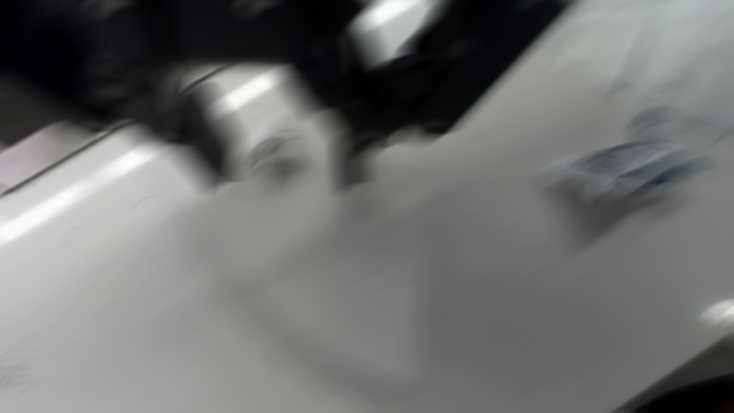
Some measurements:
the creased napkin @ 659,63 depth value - 0.176 m
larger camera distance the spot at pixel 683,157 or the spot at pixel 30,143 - The spot at pixel 30,143
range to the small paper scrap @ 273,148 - 0.178 m
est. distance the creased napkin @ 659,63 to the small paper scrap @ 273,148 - 0.165 m
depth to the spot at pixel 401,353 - 0.165 m
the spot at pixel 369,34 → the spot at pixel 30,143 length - 0.154 m
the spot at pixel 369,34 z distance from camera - 0.185 m
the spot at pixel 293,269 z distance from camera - 0.171 m
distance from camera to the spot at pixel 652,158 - 0.157 m
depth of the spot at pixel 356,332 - 0.166 m
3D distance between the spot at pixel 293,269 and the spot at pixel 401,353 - 0.054 m
